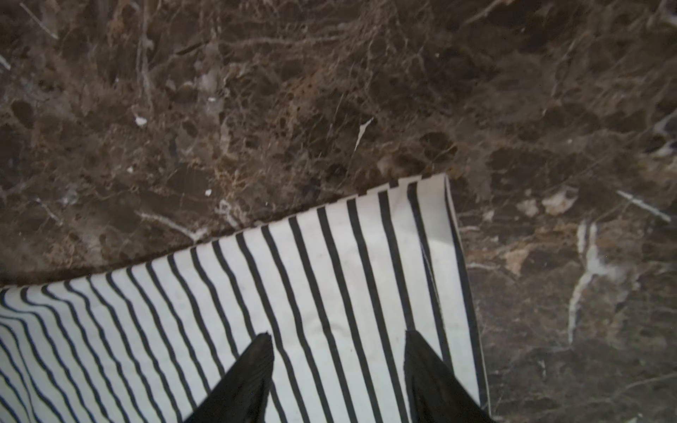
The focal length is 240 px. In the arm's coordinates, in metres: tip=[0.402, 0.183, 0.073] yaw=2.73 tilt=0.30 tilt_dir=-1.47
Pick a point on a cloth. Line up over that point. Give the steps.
Cloth: at (121, 345)
Spot straight below the gripper: (352, 276)
Error right in the image ≈ -0.186 m
Error up in the image ≈ -0.071 m
Image right, in the arm's axes = (cos(yaw), sin(yaw)) = (cos(2.73), sin(2.73)) = (-0.916, 0.400)
Image up, in the arm's axes = (-sin(yaw), cos(yaw)) = (-0.400, -0.916)
Move = error right × image right + error up × image up = -0.186 × (-0.916, 0.400) + (-0.071) × (-0.400, -0.916) = (0.199, -0.009) m
New position = tip + move = (0.402, 0.183) + (0.199, -0.009) = (0.601, 0.174) m
Length of the move = √(0.199² + (-0.009)²) = 0.199 m
Lined up already (within 0.02 m)? 0.199 ≥ 0.02, so no
